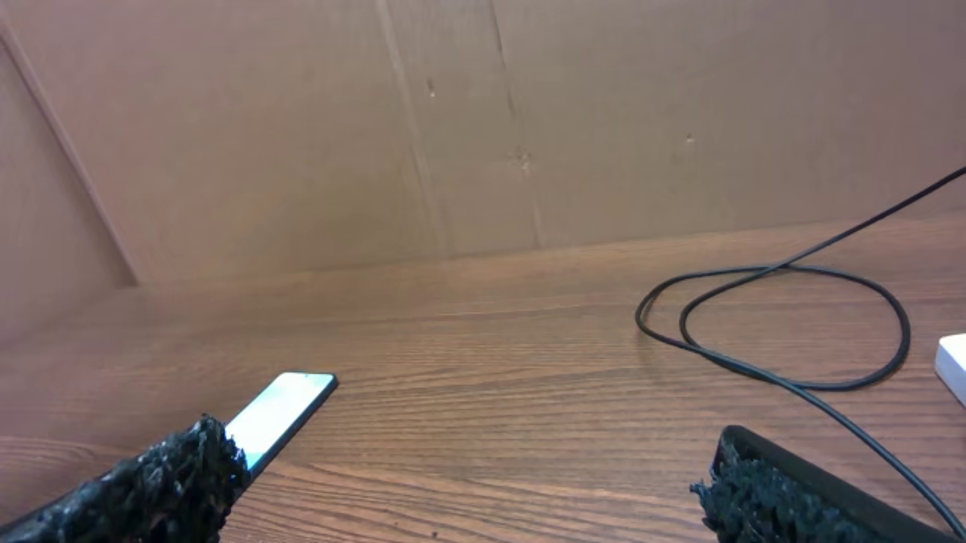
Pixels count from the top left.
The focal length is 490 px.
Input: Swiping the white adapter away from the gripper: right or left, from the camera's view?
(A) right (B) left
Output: (A) right
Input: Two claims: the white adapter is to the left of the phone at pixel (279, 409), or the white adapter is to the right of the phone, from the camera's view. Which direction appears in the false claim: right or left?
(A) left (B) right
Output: (A) left
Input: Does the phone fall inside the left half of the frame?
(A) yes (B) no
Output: (A) yes
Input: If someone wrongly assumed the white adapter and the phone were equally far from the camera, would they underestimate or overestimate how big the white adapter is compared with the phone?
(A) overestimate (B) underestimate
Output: (A) overestimate
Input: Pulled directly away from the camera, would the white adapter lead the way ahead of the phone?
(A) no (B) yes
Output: (A) no
